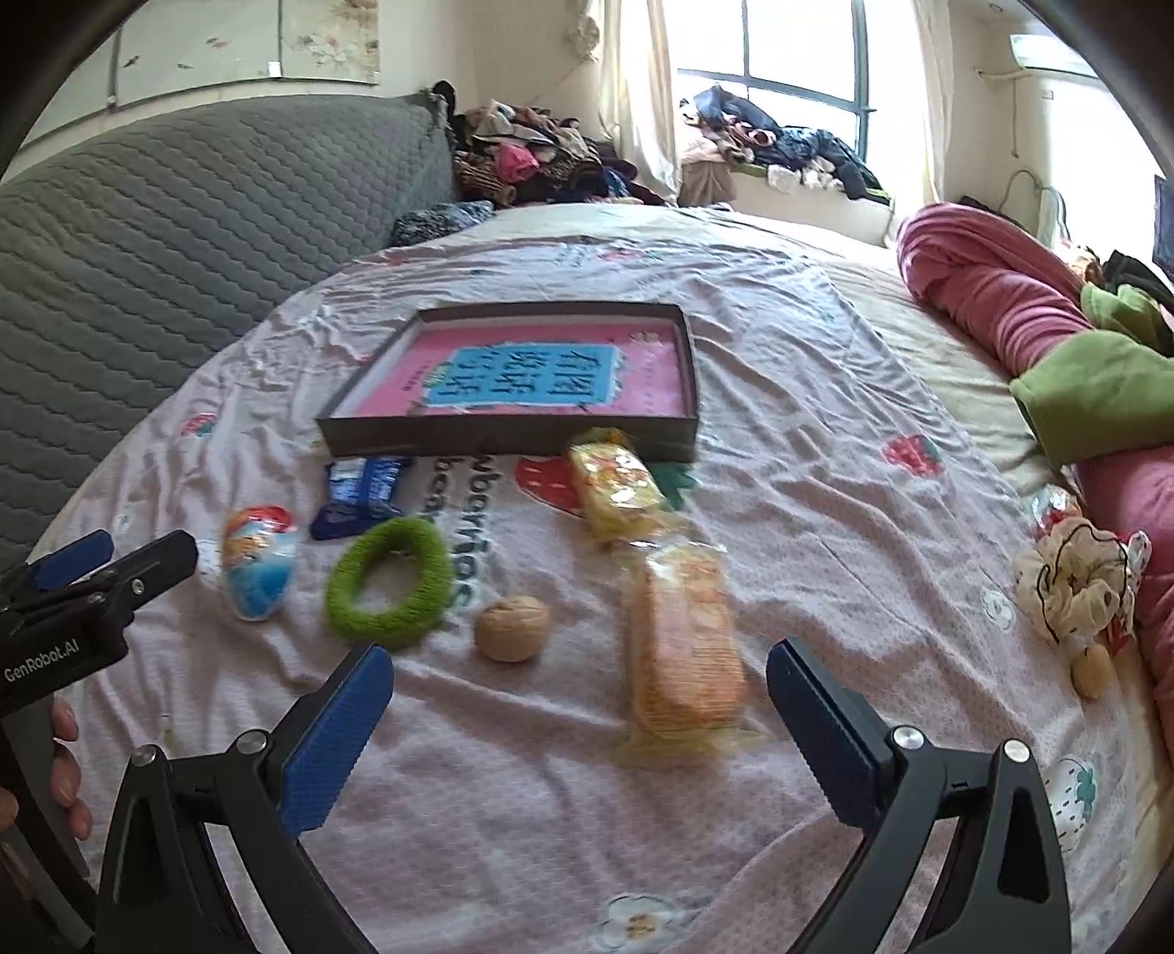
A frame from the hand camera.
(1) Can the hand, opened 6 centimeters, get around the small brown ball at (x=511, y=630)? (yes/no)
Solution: Yes
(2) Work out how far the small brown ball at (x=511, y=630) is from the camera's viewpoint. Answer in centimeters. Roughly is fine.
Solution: The small brown ball at (x=511, y=630) sits about 18 centimeters away.
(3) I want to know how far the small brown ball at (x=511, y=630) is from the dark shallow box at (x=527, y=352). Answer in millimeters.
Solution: It's about 323 millimeters.
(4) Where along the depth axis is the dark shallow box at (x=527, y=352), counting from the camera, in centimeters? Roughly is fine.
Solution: Approximately 43 centimeters.
